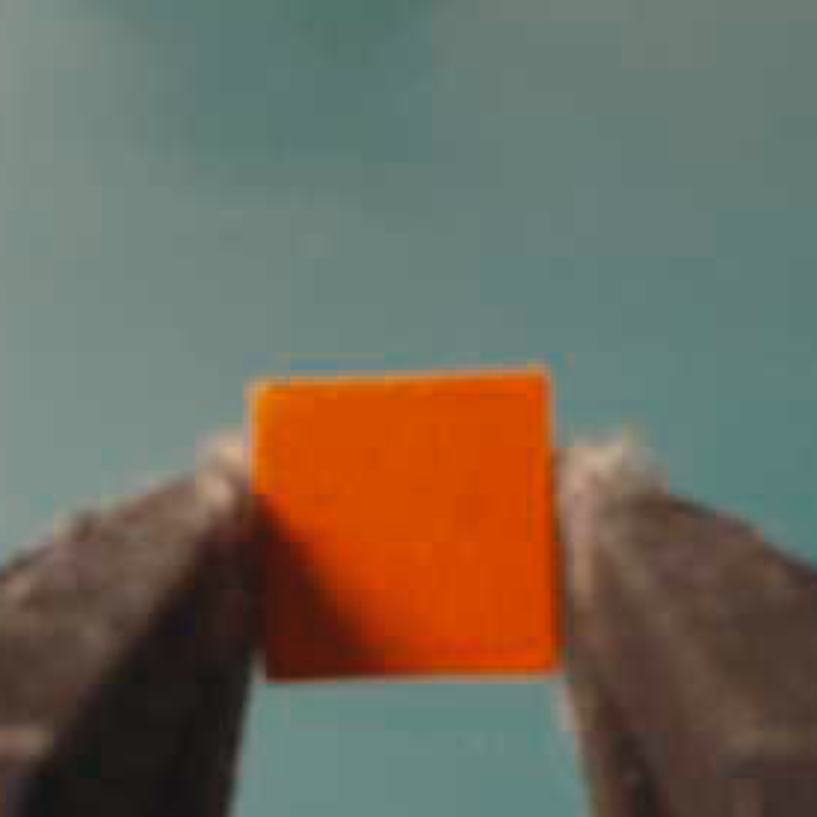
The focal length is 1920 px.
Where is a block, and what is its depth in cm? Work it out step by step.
Location: (404, 489)
Edges: (400, 375), (412, 677)
Apparent size = √((412 - 400)² + (677 - 375)²) = 302 px
Actual size ≈ 2.4 cm
Distance from the camera = focal length × actual size / apparent size = 1920 × 2.4 / 302 = 15.3 cm
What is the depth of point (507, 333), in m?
0.372
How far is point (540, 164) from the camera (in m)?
0.385
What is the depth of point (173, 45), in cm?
38.6
